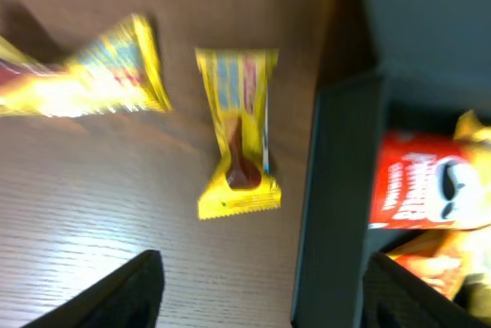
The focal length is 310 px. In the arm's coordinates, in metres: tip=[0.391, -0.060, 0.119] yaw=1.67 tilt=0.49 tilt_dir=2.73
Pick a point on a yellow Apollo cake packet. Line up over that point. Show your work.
Yellow Apollo cake packet: at (244, 190)
Going straight down, the gripper lands at: (219, 207)
Gap right in the picture ≈ 0.015 m
Gap up in the picture ≈ 0.011 m
Picture right, in the arm's axes = (cos(yaw), sin(yaw)) = (cos(1.67), sin(1.67)) = (-0.099, 0.995)
Picture up, in the arm's axes = (-sin(yaw), cos(yaw)) = (-0.995, -0.099)
Move = gap right * picture right + gap up * picture up = 0.015 * (-0.099, 0.995) + 0.011 * (-0.995, -0.099) = (-0.012, 0.014) m
Target = tip + move = (0.391, -0.060) + (-0.012, 0.014) = (0.379, -0.046) m
Distance to move = sqrt((-0.012)^2 + 0.014^2) = 0.018 m
Lined up before moving (within 0.02 m)? 0.018 < 0.02, so yes
